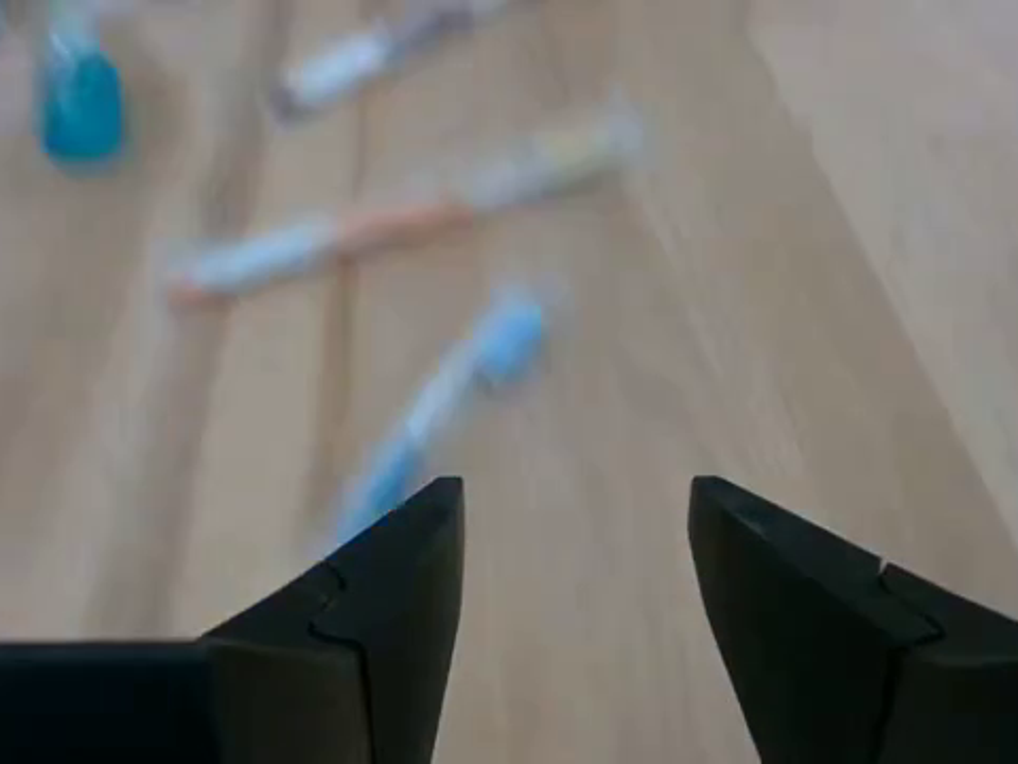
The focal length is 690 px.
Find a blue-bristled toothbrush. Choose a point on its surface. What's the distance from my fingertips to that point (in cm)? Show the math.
Where the fingertips would meet: pixel (576, 501), depth ~ 10.9 cm
Blue-bristled toothbrush: pixel (490, 359), depth ~ 22.2 cm
Forward = object depth - fingertip depth = 22.2 - 10.9 = 11.3 cm
Right of the fingertips ~ -1.7 cm
Down from the fingertips ~ -2.7 cm
Straight-line distance = sqrt(forward**2 + right**2 + down**2) = sqrt(11.3**2 + (-1.7)**2 + (-2.7)**2) = 11.7 cm
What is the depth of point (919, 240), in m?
0.25
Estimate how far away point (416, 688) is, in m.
0.08
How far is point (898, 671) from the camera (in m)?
0.06
